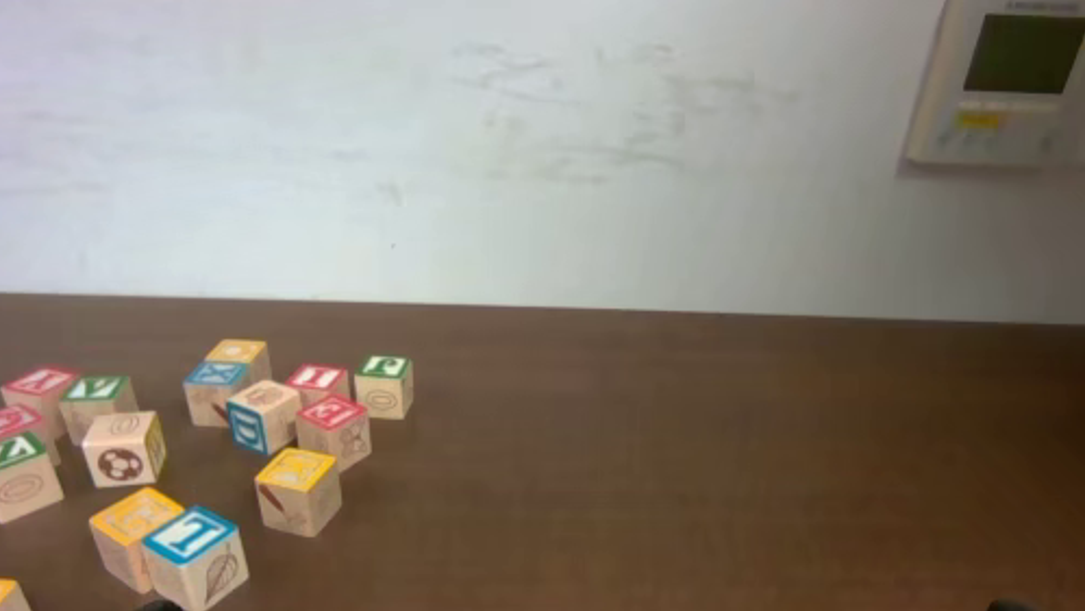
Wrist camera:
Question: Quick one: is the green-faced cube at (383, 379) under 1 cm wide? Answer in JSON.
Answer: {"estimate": false}

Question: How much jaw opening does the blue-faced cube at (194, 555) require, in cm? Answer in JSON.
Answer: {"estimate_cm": 4.3}

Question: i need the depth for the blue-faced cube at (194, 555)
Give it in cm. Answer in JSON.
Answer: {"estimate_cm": 30.1}

